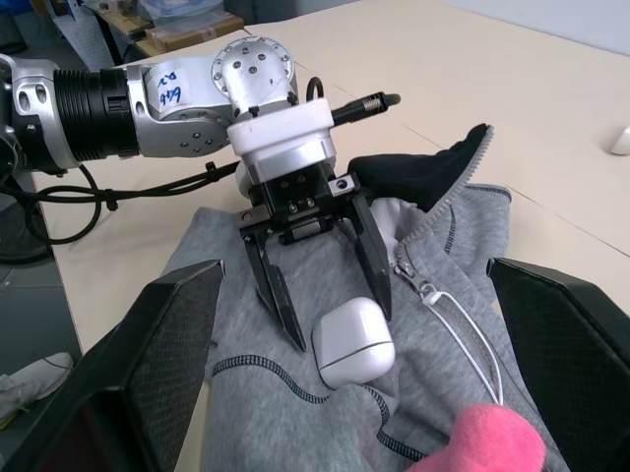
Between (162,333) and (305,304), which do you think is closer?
(162,333)

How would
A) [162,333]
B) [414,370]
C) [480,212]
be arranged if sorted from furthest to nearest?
[480,212]
[414,370]
[162,333]

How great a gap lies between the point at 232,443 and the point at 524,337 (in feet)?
0.485

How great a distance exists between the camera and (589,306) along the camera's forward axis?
0.221 feet

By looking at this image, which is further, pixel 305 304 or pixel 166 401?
pixel 305 304

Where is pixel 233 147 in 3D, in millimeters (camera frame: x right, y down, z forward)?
(-39, -45, 201)

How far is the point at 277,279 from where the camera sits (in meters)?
0.234

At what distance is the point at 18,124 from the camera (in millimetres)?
216

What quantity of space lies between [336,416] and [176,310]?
0.135 meters

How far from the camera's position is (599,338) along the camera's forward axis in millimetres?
63

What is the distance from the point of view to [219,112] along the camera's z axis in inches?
9.33

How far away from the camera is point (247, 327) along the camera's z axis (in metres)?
0.248

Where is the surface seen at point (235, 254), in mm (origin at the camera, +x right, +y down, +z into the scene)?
(-56, 15, 298)

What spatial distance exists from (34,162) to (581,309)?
27.6cm

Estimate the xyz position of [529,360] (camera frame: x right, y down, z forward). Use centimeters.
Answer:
(4.8, 2.7, 8.4)

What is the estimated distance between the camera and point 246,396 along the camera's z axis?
7.69 inches

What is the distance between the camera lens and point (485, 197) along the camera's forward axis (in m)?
0.303

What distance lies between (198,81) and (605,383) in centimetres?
23.7

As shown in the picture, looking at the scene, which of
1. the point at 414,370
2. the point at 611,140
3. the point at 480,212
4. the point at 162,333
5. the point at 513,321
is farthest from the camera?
the point at 611,140

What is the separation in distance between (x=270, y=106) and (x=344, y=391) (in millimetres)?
158

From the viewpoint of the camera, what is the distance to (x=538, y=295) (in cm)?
7.9

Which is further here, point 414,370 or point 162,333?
point 414,370

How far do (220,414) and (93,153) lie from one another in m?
0.178
